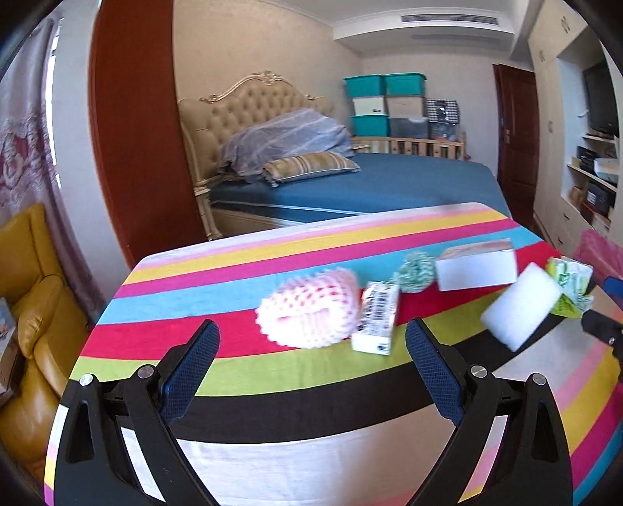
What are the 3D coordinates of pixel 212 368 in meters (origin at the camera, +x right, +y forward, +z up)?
(-0.098, 0.197, -0.106)

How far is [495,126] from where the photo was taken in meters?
2.554

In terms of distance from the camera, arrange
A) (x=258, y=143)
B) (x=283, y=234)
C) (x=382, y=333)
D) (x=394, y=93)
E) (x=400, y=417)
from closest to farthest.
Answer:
(x=400, y=417) → (x=382, y=333) → (x=283, y=234) → (x=258, y=143) → (x=394, y=93)

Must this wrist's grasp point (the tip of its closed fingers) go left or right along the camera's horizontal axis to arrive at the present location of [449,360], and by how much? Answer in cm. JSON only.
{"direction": "right", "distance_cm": 5.1}

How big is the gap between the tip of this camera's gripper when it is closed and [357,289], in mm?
87

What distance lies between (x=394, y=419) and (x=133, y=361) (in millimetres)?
274

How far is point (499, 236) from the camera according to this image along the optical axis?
0.345 meters

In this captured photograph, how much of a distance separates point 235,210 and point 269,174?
0.398m

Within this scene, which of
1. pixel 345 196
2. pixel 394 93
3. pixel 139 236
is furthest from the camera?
pixel 394 93

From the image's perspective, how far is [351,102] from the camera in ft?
10.551

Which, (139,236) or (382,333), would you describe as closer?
(382,333)

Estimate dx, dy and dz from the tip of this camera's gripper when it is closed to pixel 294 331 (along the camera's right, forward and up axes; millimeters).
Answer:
(-17, 71, -30)

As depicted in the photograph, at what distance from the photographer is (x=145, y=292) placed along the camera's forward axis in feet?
1.040

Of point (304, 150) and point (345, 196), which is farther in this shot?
point (304, 150)

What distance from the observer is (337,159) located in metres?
1.420

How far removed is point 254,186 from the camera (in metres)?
1.468

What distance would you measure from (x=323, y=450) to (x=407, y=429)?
62mm

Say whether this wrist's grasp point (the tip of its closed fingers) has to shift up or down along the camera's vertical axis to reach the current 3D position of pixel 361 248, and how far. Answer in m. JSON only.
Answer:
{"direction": "up", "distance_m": 0.048}

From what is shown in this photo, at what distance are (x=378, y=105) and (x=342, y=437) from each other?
12.166 feet

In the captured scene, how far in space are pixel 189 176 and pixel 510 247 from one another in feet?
2.463

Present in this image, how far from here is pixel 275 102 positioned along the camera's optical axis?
6.728ft

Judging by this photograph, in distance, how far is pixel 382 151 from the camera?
3198 mm

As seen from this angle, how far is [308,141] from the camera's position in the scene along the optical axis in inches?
71.17

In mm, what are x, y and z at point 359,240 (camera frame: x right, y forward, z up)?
(73, 381, 26)

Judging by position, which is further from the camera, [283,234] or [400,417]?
[283,234]

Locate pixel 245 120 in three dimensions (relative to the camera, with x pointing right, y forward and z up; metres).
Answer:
(-0.622, 1.852, 1.229)

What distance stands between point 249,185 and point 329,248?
1319mm
